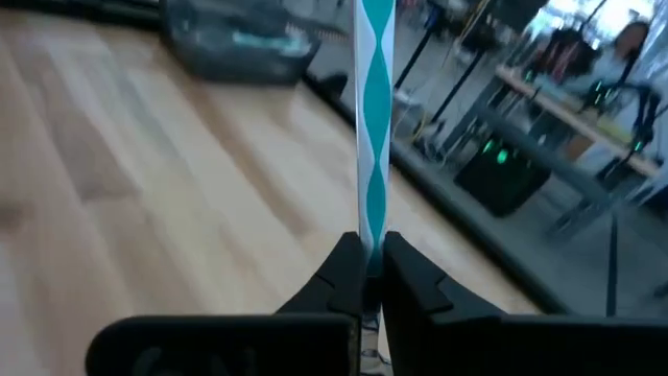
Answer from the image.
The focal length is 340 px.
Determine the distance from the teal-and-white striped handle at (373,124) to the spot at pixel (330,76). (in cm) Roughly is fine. 50
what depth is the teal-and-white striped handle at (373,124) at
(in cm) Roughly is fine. 8
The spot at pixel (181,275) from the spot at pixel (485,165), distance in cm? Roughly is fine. 267
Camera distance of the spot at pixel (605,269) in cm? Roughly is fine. 273
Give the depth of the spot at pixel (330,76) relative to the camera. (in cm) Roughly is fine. 55
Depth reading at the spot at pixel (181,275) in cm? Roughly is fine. 23
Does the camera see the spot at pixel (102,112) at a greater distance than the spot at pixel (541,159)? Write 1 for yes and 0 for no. 0
